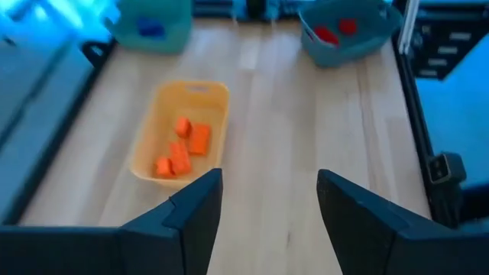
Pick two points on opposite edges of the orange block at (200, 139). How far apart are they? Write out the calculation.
Actual span ≈ 3.8 cm
Edges: (189, 138), (208, 140)
Span in the image = √((208 - 189)² + (140 - 138)²) = 19 px
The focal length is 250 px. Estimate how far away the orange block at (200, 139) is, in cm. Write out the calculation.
Distance from the camera = focal length · actual span / span in the image = 250 · 3.8 / 19 = 50.0 cm
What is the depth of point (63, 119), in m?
0.53
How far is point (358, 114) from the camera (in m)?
0.53
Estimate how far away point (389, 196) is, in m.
0.44
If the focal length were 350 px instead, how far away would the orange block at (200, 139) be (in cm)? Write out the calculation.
Distance from the camera = focal length · actual span / span in the image = 350 · 3.8 / 19 = 70.0 cm
